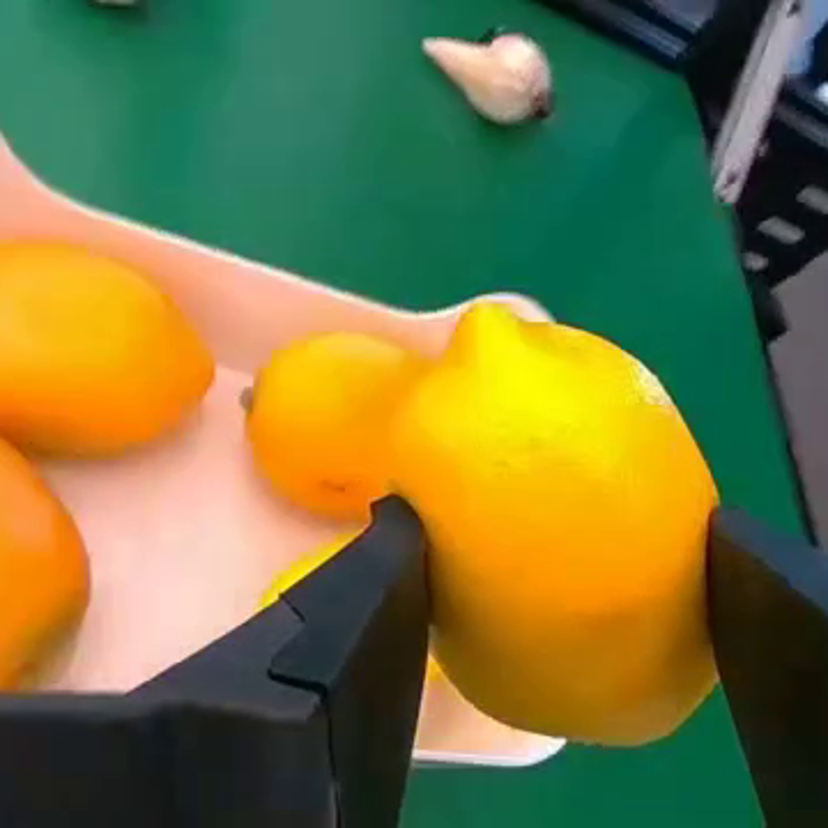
If the camera were focused on the garlic bulb, would switching to the yellow lemon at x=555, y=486 mean focusing nearer?
=> Yes.
Would the garlic bulb need a longer hook than the yellow lemon to pull it in to the camera?
=> Yes.
If a loop walks image rows from top to bottom, which of the yellow lemon or the garlic bulb does it hit first?
=> The garlic bulb.
Of right or left, which half of the picture lacks the yellow lemon?
=> Left.
